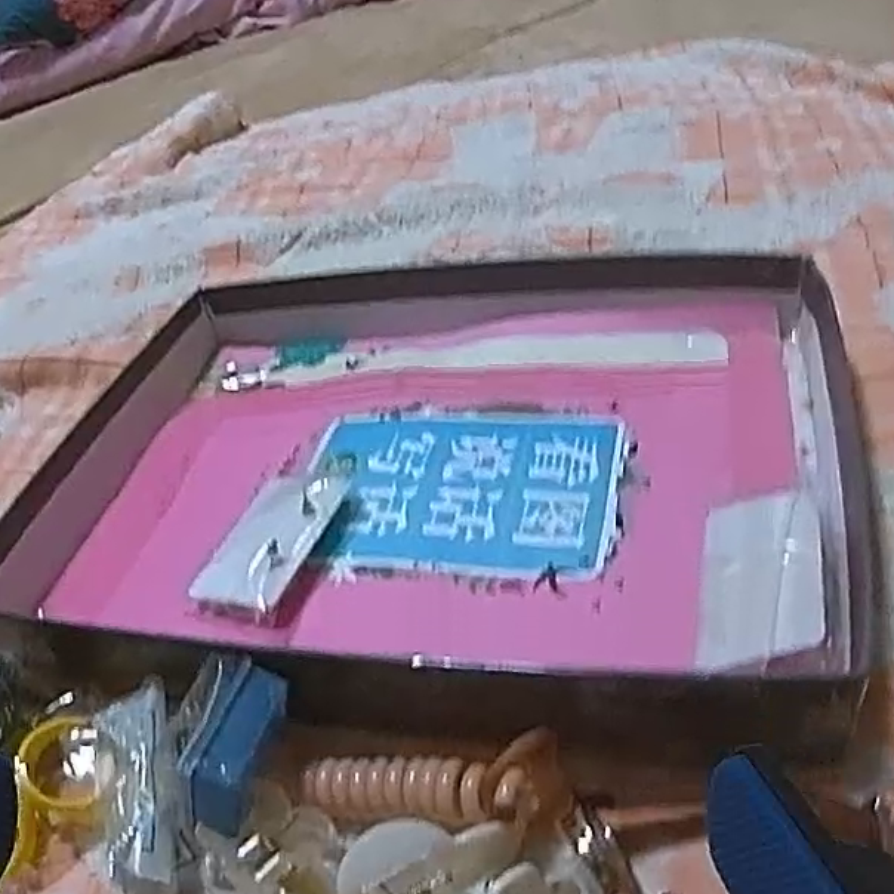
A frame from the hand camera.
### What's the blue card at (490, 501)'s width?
10.3 cm

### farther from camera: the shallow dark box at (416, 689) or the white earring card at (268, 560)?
the white earring card

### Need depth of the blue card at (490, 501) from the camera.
32.9 cm

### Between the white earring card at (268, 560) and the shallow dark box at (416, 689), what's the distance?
9.8 cm

